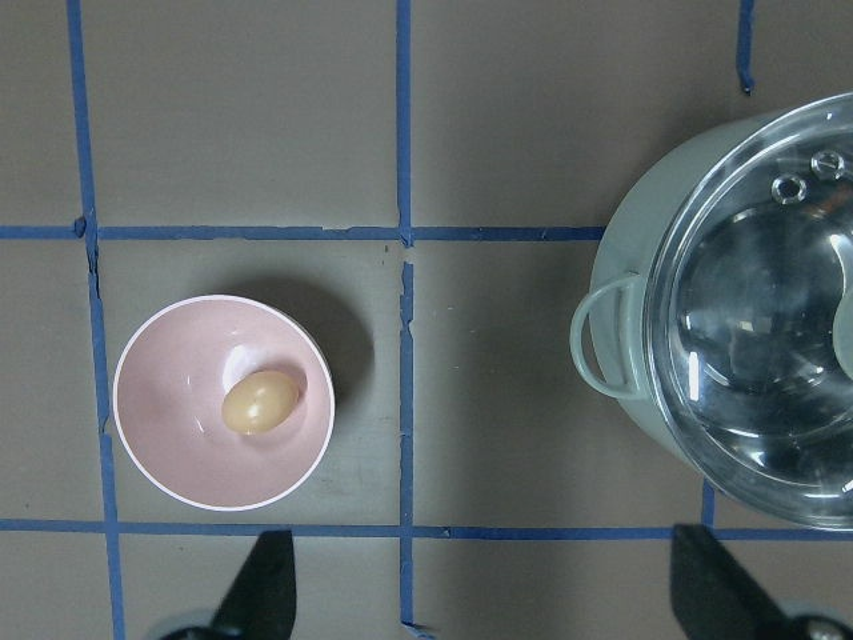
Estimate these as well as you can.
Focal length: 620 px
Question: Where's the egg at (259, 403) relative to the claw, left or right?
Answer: Left.

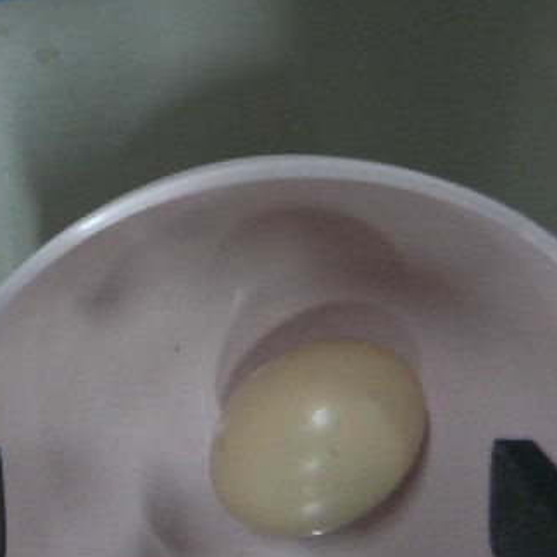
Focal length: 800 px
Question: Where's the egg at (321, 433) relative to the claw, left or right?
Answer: Right.

